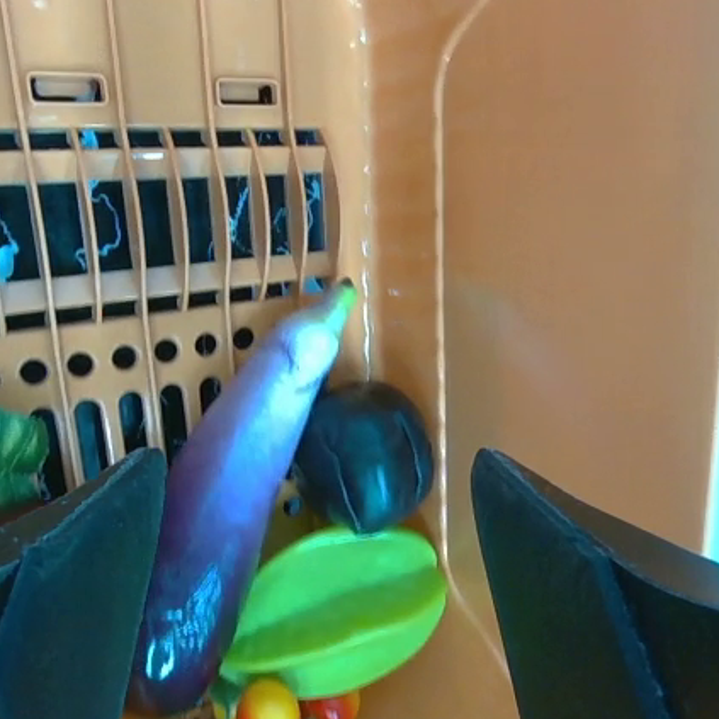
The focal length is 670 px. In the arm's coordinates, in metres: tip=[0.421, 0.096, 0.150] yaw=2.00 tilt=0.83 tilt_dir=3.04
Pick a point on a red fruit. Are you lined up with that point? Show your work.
Red fruit: pixel (334, 714)
Spot straight below the gripper: (162, 380)
Offset right in the picture: about 0.052 m
Offset up in the picture: about -0.138 m
Picture right, in the arm's axes = (cos(yaw), sin(yaw)) = (cos(2.00), sin(2.00)) = (-0.416, 0.909)
Picture up, in the arm's axes = (-sin(yaw), cos(yaw)) = (-0.909, -0.416)
Move = offset right * picture right + offset up * picture up = 0.052 * (-0.416, 0.909) + (-0.138) * (-0.909, -0.416) = (0.104, 0.105) m
New position = tip + move = (0.421, 0.096) + (0.104, 0.105) = (0.525, 0.201) m
Length of the move = sqrt(0.104^2 + 0.105^2) = 0.148 m
Lined up (within 0.02 m)? 0.148 >= 0.02, so no
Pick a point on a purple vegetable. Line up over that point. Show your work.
Purple vegetable: pixel (226, 473)
Spot straight below the gripper: (162, 380)
Offset right in the picture: about 0.011 m
Offset up in the picture: about -0.028 m
Picture right, in the arm's axes = (cos(yaw), sin(yaw)) = (cos(2.00), sin(2.00)) = (-0.416, 0.909)
Picture up, in the arm's axes = (-sin(yaw), cos(yaw)) = (-0.909, -0.416)
Move = offset right * picture right + offset up * picture up = 0.011 * (-0.416, 0.909) + (-0.028) * (-0.909, -0.416) = (0.021, 0.022) m
New position = tip + move = (0.421, 0.096) + (0.021, 0.022) = (0.442, 0.118) m
Length of the move = sqrt(0.021^2 + 0.022^2) = 0.030 m
Lined up to begin with (within 0.02 m)? 0.030 >= 0.02, so no
